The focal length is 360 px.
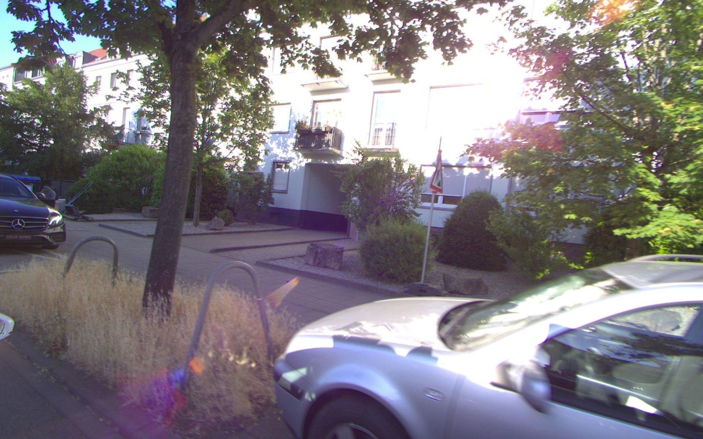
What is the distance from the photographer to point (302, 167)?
17.8 m

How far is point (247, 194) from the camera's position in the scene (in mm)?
16234

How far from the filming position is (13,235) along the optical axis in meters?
6.65

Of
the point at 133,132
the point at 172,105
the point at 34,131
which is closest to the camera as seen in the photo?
the point at 172,105

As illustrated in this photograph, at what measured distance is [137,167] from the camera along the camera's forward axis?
18.8m

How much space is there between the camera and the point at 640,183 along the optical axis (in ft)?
20.2

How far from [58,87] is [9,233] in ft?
66.1

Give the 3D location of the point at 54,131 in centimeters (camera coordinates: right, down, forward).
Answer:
(-1670, -529, 2018)

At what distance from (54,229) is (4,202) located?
35.2 inches

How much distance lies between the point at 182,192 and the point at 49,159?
73.2 feet

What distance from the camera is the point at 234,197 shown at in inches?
651

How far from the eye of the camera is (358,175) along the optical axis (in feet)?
32.0

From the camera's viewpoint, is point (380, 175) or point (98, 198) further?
point (98, 198)

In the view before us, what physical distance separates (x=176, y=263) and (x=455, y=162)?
11.8m

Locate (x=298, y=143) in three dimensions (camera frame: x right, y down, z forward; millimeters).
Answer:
(-2557, -3913, 17034)

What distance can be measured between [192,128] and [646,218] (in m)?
6.97

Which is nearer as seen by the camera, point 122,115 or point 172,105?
point 172,105

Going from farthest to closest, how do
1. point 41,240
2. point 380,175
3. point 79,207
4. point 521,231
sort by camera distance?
point 79,207
point 380,175
point 521,231
point 41,240

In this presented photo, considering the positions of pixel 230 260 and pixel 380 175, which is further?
pixel 380 175

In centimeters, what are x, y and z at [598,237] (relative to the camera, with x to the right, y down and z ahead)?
(664, 23, 978)

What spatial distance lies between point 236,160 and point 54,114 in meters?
11.6

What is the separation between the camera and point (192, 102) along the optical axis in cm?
396

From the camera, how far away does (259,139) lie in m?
15.5
